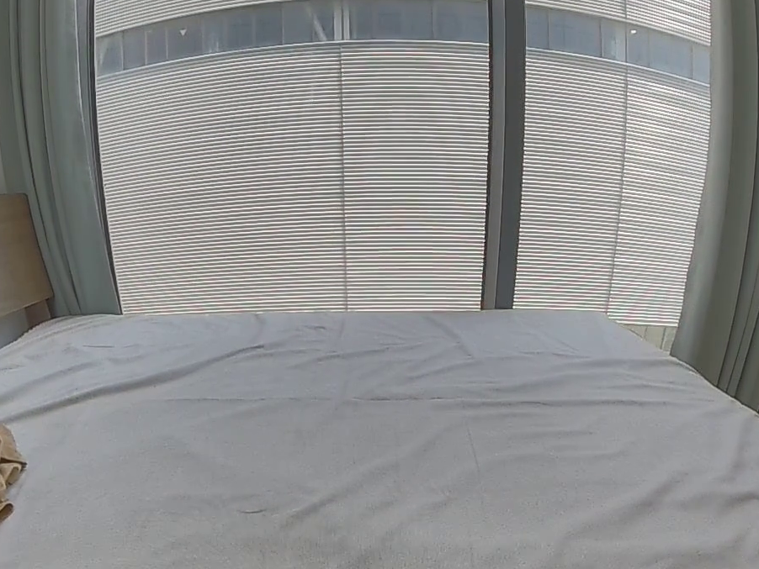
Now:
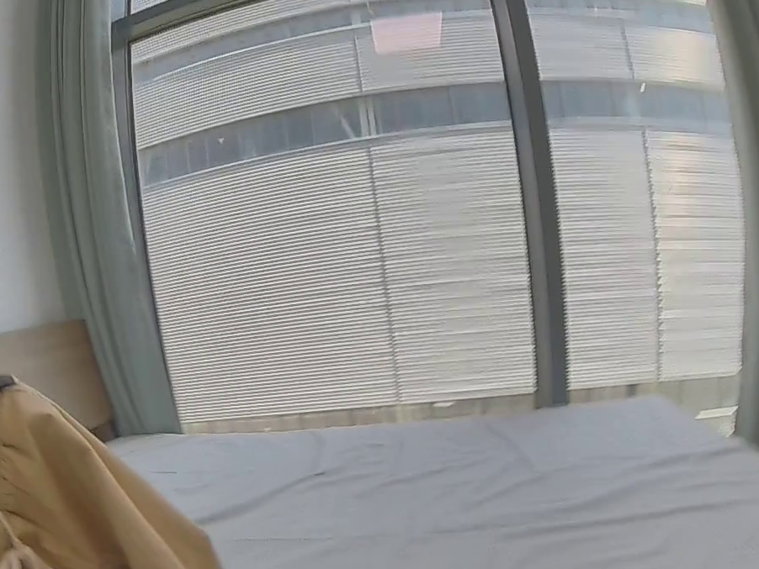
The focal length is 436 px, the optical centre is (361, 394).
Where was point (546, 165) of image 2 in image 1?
[518, 91]
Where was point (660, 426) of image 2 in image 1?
[596, 346]
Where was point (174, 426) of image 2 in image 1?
[114, 308]
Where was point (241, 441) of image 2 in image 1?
[180, 327]
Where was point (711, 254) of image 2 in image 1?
[671, 207]
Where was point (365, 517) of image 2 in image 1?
[299, 389]
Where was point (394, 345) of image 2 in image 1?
[345, 257]
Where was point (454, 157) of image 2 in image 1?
[425, 66]
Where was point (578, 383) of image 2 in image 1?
[523, 307]
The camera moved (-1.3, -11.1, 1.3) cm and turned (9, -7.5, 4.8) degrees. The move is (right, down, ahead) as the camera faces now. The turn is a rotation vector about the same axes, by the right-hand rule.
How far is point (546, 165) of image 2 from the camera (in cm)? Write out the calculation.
Same point in image 1: (518, 91)
Lens distortion: too large to triangulate
Estimated depth ≈ 119.3 cm
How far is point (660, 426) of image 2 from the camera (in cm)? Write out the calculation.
Same point in image 1: (596, 346)
Lens distortion: too large to triangulate
Estimated depth ≈ 102.8 cm
